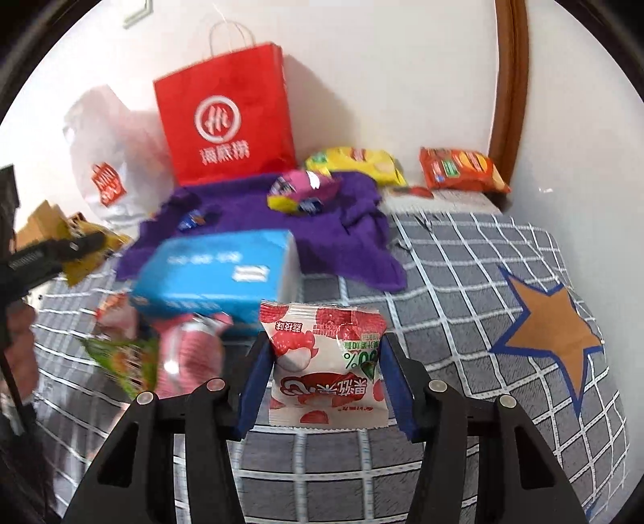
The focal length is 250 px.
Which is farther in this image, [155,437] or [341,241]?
[341,241]

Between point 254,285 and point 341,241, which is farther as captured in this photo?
point 341,241

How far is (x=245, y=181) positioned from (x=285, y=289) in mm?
295

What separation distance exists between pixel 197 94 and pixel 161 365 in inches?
15.99

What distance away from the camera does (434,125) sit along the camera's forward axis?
0.427 m

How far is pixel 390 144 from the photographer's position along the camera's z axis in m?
0.466

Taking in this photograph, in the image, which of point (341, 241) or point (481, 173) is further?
point (481, 173)

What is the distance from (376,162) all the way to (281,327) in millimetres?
397

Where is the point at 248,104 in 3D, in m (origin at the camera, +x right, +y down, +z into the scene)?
(-0.126, -0.272, 0.316)

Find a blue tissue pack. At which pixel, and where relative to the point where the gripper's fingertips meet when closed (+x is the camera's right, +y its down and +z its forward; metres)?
(217, 274), offset (-0.089, -0.036, 0.057)

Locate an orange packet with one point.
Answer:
(459, 167)

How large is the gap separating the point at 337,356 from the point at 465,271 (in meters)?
0.211

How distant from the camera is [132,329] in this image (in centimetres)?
17.3

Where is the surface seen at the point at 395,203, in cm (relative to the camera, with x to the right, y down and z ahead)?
(10.8, -11.1, 37.2)

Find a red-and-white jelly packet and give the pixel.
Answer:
(326, 375)

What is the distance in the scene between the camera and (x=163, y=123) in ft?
1.034

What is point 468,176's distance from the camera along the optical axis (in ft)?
1.316

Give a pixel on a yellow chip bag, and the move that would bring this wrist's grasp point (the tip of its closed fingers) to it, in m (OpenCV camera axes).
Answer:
[354, 161], offset (0.049, -0.240, 0.286)

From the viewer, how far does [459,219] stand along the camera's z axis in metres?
0.321

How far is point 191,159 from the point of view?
37.6cm

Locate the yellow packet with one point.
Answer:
(81, 258)

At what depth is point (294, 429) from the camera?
0.150 metres

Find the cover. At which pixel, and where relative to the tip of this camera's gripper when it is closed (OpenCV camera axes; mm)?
(442, 282), offset (119, -28, 110)
